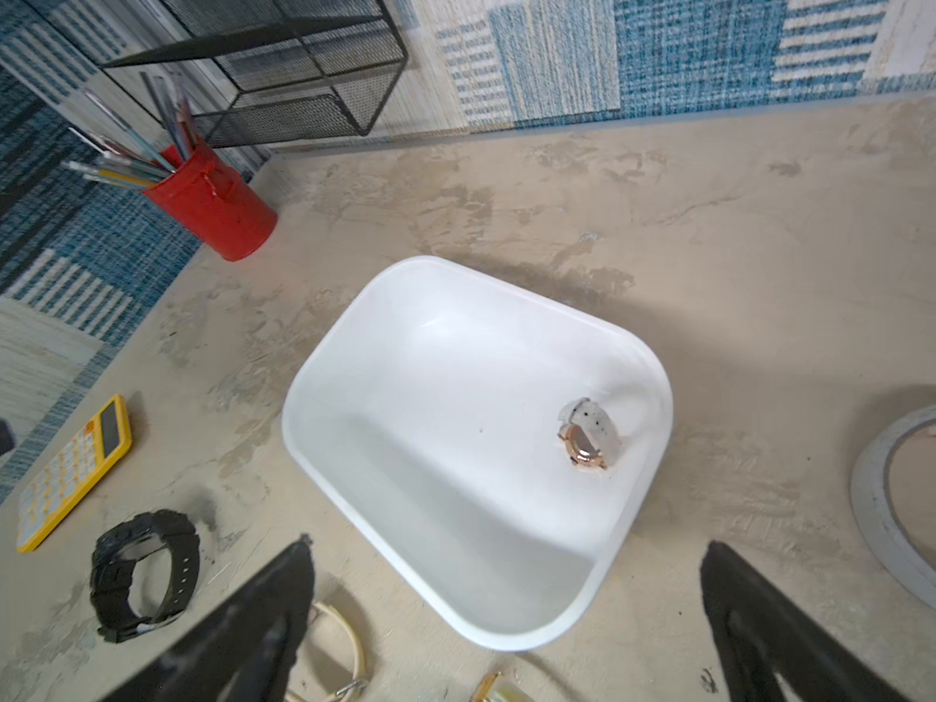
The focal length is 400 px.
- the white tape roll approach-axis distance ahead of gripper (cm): 7.1
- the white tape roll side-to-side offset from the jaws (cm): right: 17.5
